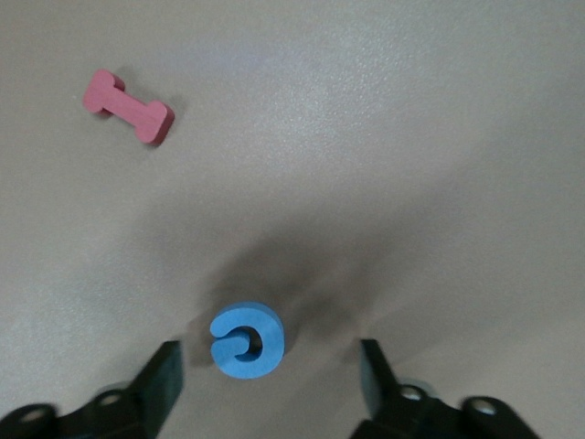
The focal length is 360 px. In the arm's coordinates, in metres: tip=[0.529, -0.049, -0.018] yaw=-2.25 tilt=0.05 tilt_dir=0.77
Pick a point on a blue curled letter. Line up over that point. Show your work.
Blue curled letter: at (239, 363)
Spot straight below the gripper: (271, 349)
Gap right in the image ≈ -0.011 m
Gap up in the image ≈ 0.003 m
Image right, in the arm's axes = (cos(yaw), sin(yaw)) = (cos(-2.25), sin(-2.25)) = (-0.628, -0.778)
Image up, in the arm's axes = (-sin(yaw), cos(yaw)) = (0.778, -0.628)
Move = gap right × image right + gap up × image up = -0.011 × (-0.628, -0.778) + 0.003 × (0.778, -0.628) = (0.009, 0.007) m
New position = tip + move = (0.529, -0.049) + (0.009, 0.007) = (0.538, -0.042) m
Distance to move = √(0.009² + 0.007²) = 0.011 m
Lined up already (within 0.02 m)? 0.011 < 0.02, so yes
